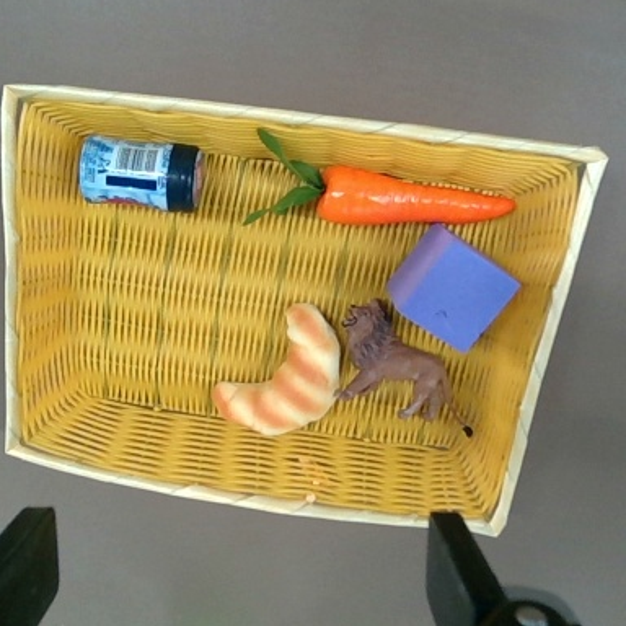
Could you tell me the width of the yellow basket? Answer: 14.9 inches
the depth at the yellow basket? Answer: Estimated at 17.6 inches.
